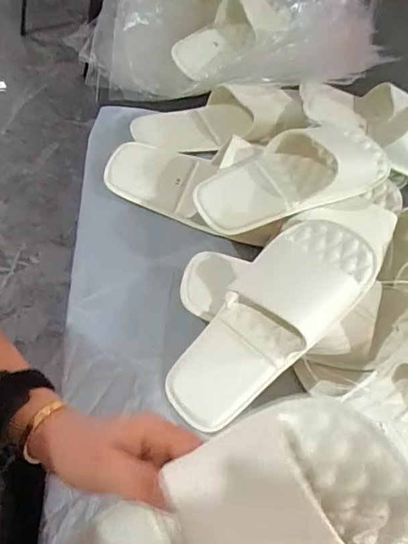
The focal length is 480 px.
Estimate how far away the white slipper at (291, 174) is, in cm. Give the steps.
Opposite edges: (194, 205), (378, 145)
True size parallel to the image plane ≈ 22.0 cm
Size in pixels = √((378 - 194)² + (205 - 145)²) = 194 px
Distance from the camera = focal length × true size / size in pixels = 480 × 22.0 / 194 = 54.4 cm
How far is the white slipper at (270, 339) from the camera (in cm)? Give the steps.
Opposite edges: (173, 407), (355, 232)
True size parallel to the image plane ≈ 24.1 cm
Size in pixels = √((355 - 173)² + (407 - 232)²) = 252 px
Distance from the camera = focal length × true size / size in pixels = 480 × 24.1 / 252 = 45.9 cm
